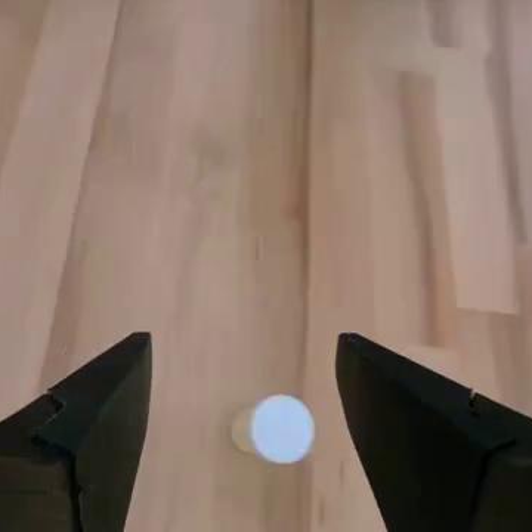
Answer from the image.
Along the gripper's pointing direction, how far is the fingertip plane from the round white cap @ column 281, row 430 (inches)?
2.5

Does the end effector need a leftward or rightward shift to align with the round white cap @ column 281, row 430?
right

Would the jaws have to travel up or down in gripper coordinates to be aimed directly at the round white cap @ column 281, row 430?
down

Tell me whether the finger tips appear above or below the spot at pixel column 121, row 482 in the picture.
above

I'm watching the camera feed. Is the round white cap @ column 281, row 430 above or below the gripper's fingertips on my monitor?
below

